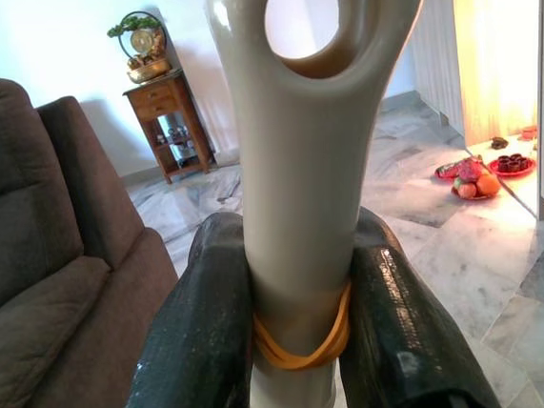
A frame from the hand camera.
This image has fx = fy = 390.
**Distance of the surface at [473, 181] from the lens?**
147.5 centimetres

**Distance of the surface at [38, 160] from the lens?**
80.0 centimetres

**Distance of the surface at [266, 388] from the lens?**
8.3 centimetres

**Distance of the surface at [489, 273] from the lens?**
116.3 centimetres

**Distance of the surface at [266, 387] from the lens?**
8.3 centimetres

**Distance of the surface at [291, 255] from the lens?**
6.4 centimetres

